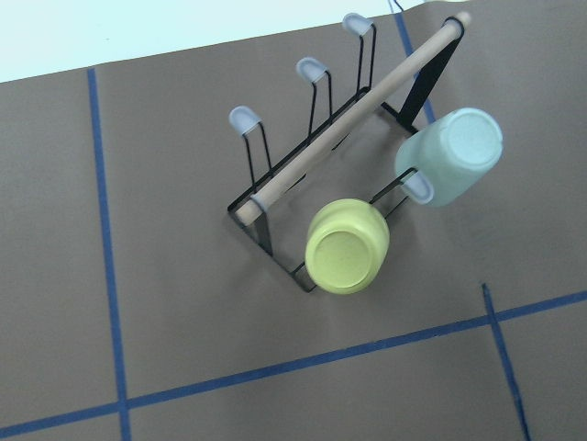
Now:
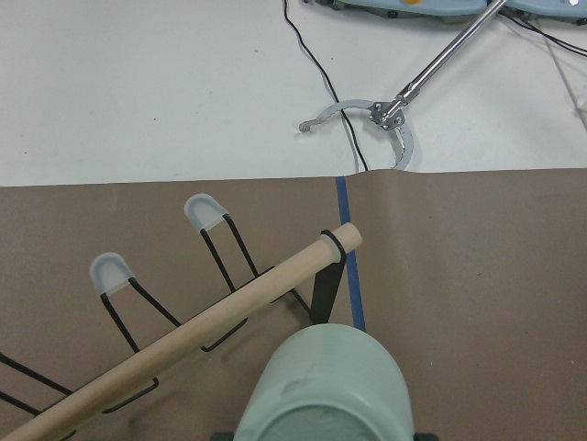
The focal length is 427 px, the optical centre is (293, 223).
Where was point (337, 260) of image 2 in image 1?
[458, 36]
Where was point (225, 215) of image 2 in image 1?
[369, 24]
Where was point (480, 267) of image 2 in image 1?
[511, 68]
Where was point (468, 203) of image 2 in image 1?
[496, 21]
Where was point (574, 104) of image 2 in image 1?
out of view
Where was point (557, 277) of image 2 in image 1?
[566, 67]
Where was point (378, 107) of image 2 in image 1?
out of view
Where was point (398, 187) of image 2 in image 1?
[442, 15]
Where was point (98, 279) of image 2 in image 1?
[304, 74]
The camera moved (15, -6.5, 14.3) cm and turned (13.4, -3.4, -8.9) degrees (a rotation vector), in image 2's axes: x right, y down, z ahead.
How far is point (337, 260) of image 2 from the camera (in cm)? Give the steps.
Match in image 1: (458, 36)
Lens distortion: small
With the camera's turn undone = (458, 36) rotated by (-13.4, 3.4, 8.9) degrees = (495, 170)
Shift in x = 495 - 337 = 158 px
Pixels from centre = 495 - 293 = 202 px
Depth = (focal length × move right - pixels from centre × move ahead) / shift = (427 × 15 - 202 × 14.3) / 158 = (6405 - 2888.6) / 158 = 3516.4 / 158 = 22.3 cm
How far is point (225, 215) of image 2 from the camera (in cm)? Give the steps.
Match in image 1: (369, 24)
Lens distortion: small
With the camera's turn undone = (369, 24) rotated by (-13.4, 3.4, 8.9) degrees = (410, 148)
Shift in x = 410 - 225 = 185 px
Pixels from centre = 410 - 293 = 117 px
Depth = (focal length × move right - pixels from centre × move ahead) / shift = (427 × 15 - 117 × 14.3) / 185 = (6405 - 1673.1) / 185 = 4731.9 / 185 = 25.6 cm
